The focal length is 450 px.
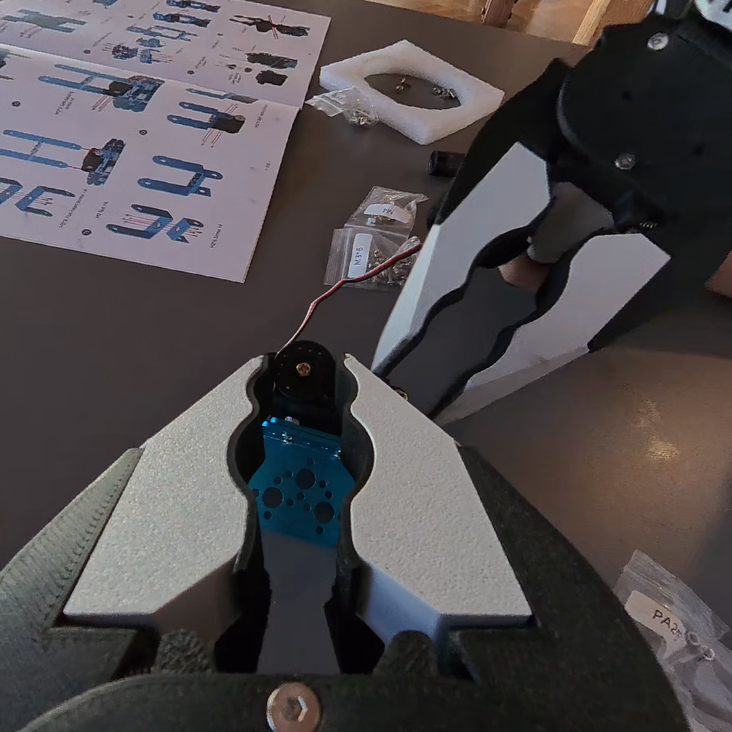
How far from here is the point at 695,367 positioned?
283mm

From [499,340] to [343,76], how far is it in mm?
320

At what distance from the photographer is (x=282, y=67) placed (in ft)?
1.347

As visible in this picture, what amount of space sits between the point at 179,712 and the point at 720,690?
0.209 m

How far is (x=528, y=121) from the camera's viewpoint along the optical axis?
18.2 cm

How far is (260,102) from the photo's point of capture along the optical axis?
0.345m

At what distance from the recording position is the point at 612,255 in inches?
6.91

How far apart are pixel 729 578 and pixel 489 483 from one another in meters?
0.183

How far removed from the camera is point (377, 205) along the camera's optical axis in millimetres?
301

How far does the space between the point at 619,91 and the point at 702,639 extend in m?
0.197

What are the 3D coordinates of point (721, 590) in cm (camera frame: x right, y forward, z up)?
(14.3, 19.8, -9.4)

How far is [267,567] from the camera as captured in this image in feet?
0.518

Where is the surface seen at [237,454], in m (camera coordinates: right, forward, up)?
(-0.029, 0.093, -0.020)

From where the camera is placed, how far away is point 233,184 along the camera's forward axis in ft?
0.950

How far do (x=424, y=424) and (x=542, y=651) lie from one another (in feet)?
0.167

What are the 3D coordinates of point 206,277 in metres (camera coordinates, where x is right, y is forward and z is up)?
(-0.090, 0.241, 0.047)

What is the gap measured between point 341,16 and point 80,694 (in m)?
0.626

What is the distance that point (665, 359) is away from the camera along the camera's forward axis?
0.923ft
